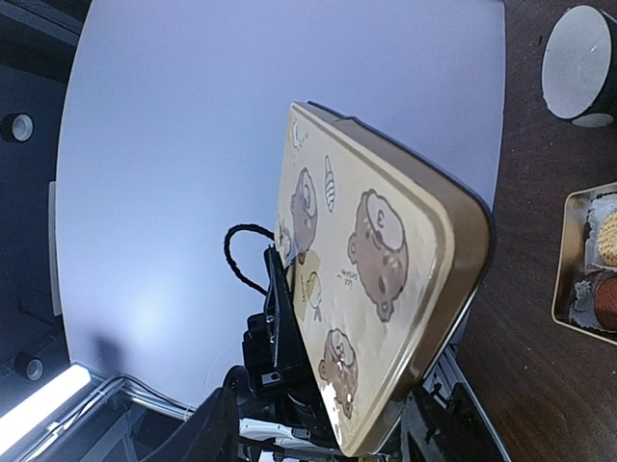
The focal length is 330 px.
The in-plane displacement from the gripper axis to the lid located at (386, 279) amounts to 1.7 cm right and 4.1 cm up.
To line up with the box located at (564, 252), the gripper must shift right.
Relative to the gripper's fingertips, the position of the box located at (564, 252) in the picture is higher.
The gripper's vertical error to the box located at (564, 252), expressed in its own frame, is 2.5 cm down.
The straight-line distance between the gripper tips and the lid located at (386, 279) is 4.6 cm.
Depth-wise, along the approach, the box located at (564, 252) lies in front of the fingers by 14.2 cm.
